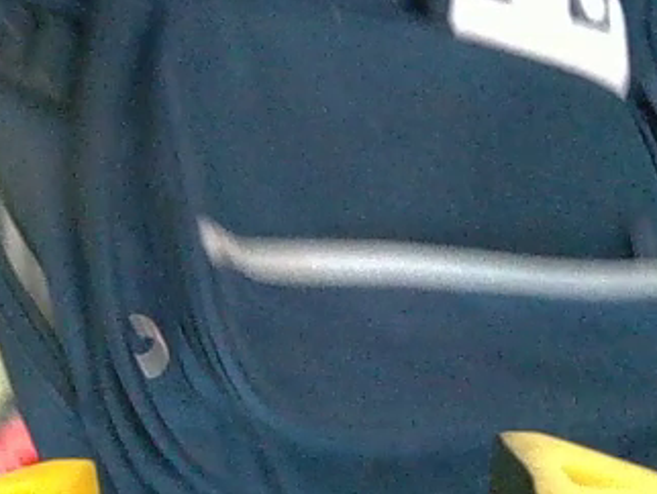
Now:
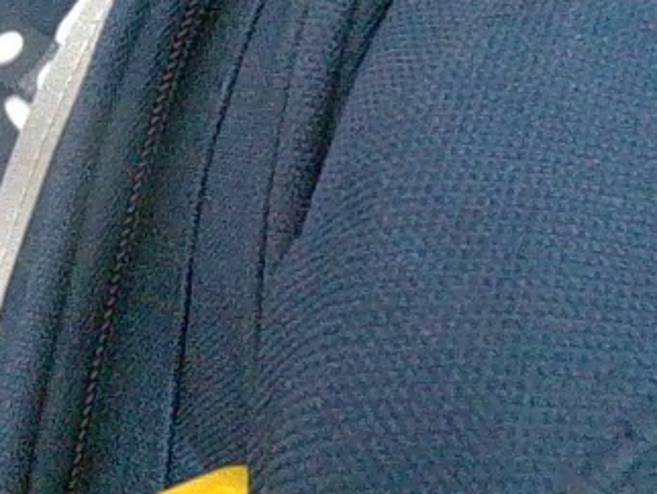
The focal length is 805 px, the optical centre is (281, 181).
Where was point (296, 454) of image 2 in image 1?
on the gripper
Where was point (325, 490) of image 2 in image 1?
on the gripper
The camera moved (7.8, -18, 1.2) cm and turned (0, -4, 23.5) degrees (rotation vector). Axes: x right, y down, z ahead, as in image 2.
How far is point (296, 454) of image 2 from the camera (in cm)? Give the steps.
Match in image 1: it moves with the camera, so can't triangulate
Depth ≈ 6.8 cm
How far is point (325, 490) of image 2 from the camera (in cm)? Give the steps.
Match in image 1: it moves with the camera, so can't triangulate
Depth ≈ 6.4 cm
